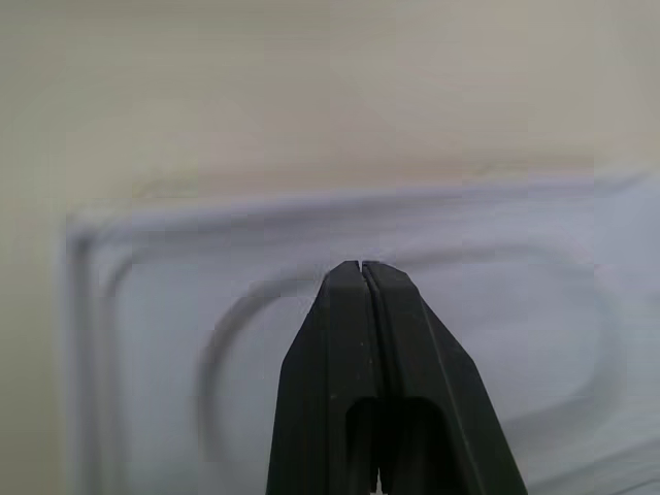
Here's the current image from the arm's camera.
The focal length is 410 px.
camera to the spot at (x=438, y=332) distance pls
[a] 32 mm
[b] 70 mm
b

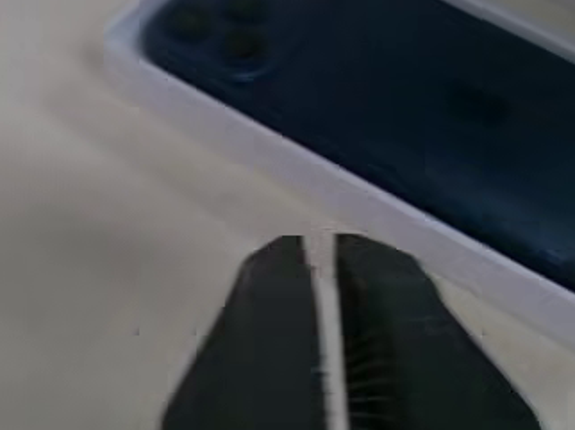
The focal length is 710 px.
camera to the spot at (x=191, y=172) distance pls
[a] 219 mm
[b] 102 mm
a

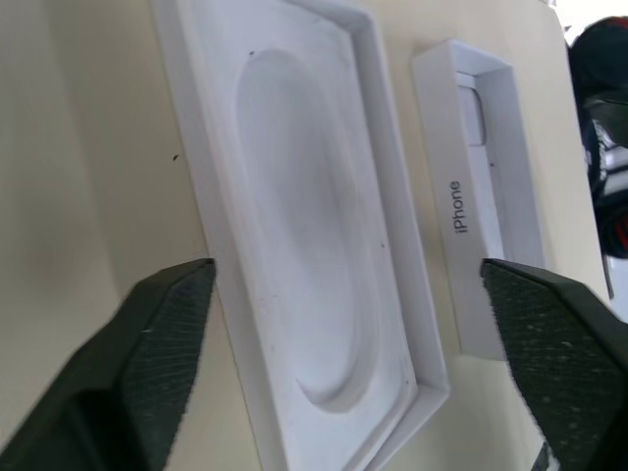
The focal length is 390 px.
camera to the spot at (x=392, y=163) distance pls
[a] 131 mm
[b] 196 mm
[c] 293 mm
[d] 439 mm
b

